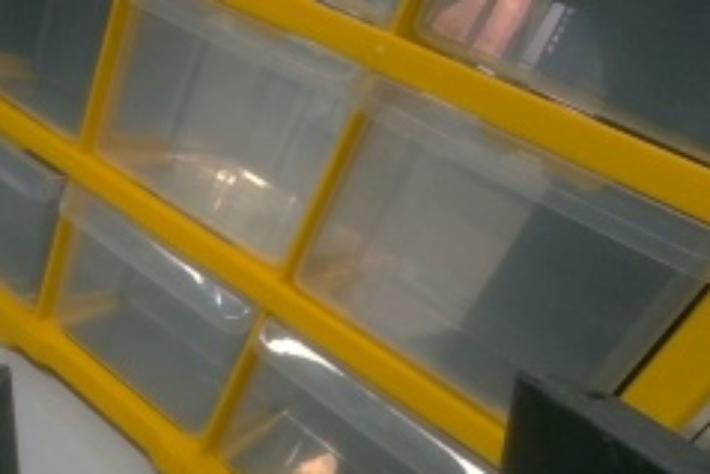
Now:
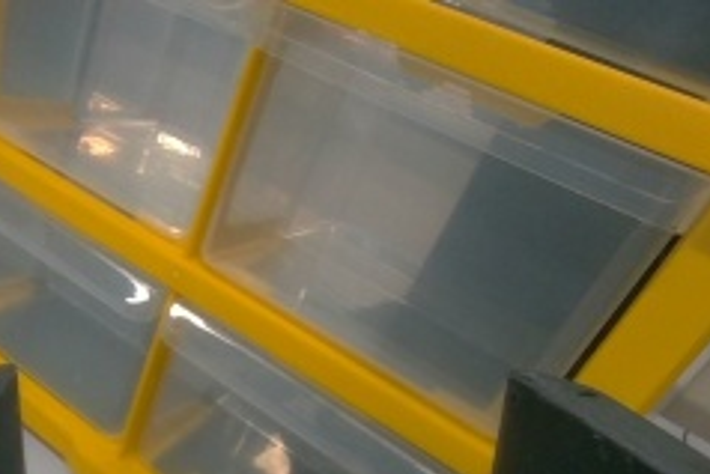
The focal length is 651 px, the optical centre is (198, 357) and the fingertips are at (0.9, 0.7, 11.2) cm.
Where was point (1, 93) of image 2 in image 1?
[114, 131]
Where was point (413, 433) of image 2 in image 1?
[471, 441]
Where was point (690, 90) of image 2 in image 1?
out of view
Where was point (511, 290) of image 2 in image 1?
[560, 323]
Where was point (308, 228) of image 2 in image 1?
[377, 262]
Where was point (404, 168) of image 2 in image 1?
[469, 215]
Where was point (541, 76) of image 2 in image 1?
[599, 150]
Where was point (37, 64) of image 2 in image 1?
[145, 105]
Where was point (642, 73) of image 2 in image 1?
[681, 151]
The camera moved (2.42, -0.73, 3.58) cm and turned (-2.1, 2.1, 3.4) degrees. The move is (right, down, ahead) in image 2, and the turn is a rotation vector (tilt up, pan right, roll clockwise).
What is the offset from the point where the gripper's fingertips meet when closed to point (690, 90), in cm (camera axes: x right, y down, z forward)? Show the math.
Match in image 1: out of view, so can't triangulate
Depth ≈ 14.1 cm
Right of the camera ≈ 10.8 cm
Down from the camera ≈ -5.9 cm
From the fingertips = (right, down, depth) - fingertips = (10.8, -5.9, 14.1) - (0.9, 0.7, 11.2) = (9.9, -6.6, 2.9) cm
Is that point where the fingertips would close? no
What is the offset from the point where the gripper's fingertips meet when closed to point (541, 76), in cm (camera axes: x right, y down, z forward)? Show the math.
Match in image 1: (599, 150)
Lens distortion: small
With the camera's turn undone = (599, 150) rotated by (2.1, -2.1, -3.4) degrees = (558, 105)
Shift in y = 105 - 76 = 29 px
Pixels from centre = 105 - 357 = -252 px
Depth = (focal length * move down - pixels from centre * move ahead) / shift = (651 * (-0.73) - (-252) * 3.58) / 29 = (-475.23 - (-902.16)) / 29 = 426.93 / 29 = 14.7 cm
Right of the camera = (x - centre x) * depth / focal length = (541 - 198) * 14.7 / 651 = 7.7 cm
Down from the camera = (y - centre y) * depth / focal length = (76 - 357) * 14.7 / 651 = -6.3 cm
From the fingertips = (right, down, depth) - fingertips = (7.7, -6.3, 14.7) - (0.9, 0.7, 11.2) = (6.8, -7.0, 3.5) cm
Is that point where the fingertips would close? no
